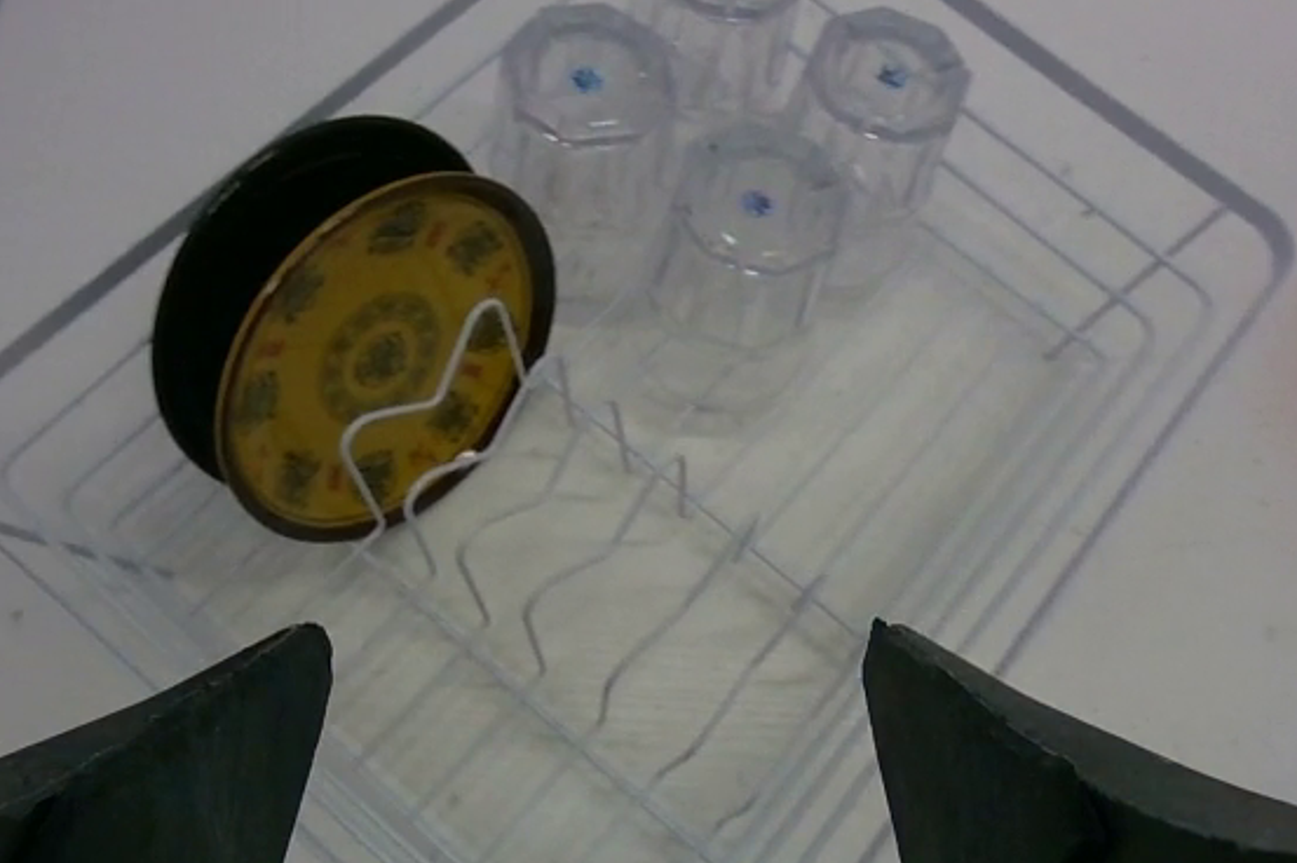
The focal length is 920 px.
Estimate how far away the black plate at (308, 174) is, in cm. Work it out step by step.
Actual span ~ 12.3 cm
Opposite edges: (160, 405), (394, 118)
Span in the image = sqrt((394 - 160)**2 + (405 - 118)**2) = 370 px
Distance from the camera = focal length * actual span / span in the image = 920 * 12.3 / 370 = 30.6 cm
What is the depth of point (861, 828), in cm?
38.1
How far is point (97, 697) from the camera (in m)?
0.362
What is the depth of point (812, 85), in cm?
36.0
